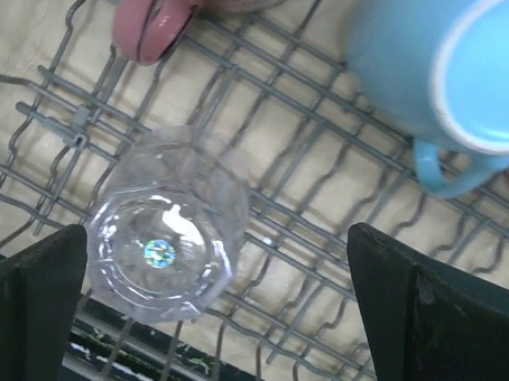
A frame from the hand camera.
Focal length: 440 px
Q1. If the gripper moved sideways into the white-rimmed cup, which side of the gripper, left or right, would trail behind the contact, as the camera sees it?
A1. Left.

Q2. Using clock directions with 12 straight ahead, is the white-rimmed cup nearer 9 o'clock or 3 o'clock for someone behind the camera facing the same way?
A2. 3 o'clock.

